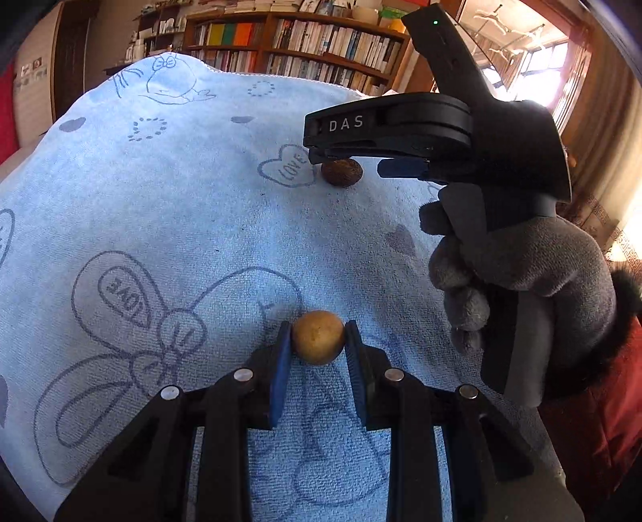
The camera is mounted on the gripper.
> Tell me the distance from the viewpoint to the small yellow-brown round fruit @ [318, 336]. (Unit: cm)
10.8 centimetres
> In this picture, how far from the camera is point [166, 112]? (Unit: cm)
23.7 centimetres
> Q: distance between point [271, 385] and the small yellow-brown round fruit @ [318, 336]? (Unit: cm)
3.7 centimetres
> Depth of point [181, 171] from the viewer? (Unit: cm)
18.1 centimetres
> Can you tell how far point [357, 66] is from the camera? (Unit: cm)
96.0 centimetres
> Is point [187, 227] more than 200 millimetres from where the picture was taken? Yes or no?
no
